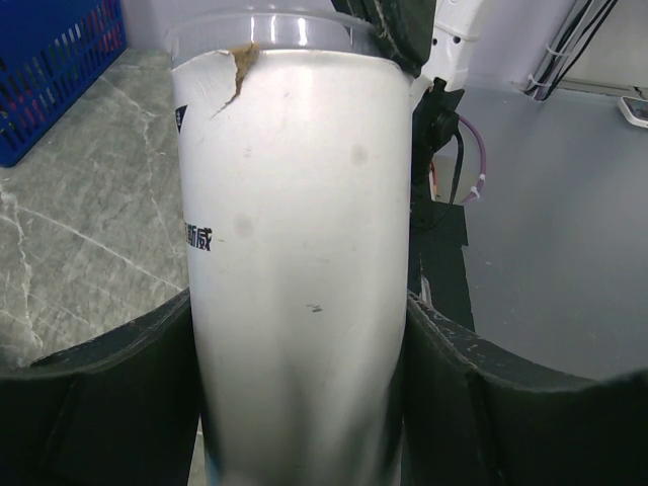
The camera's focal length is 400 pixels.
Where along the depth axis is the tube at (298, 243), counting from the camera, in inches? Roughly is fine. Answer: 3 in
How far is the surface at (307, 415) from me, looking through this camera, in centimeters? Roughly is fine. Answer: 9 cm
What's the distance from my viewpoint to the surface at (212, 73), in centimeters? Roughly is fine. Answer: 8 cm
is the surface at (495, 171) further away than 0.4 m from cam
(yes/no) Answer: Yes
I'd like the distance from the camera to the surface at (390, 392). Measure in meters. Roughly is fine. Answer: 0.10 m
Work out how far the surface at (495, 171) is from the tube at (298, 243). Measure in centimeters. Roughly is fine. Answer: 55 cm
